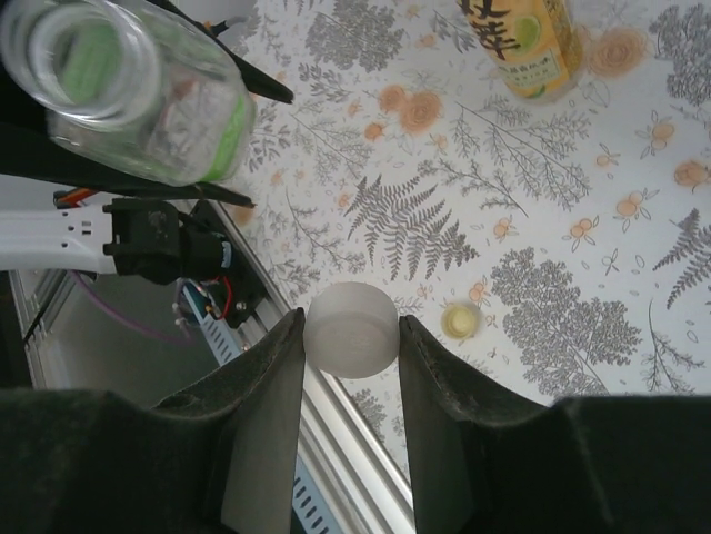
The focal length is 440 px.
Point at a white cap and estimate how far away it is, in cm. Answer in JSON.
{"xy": [351, 328], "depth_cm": 13.7}
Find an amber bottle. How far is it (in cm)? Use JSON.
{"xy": [523, 40], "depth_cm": 29.2}
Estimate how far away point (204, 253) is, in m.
0.536
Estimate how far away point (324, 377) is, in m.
0.461
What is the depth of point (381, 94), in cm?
47.7
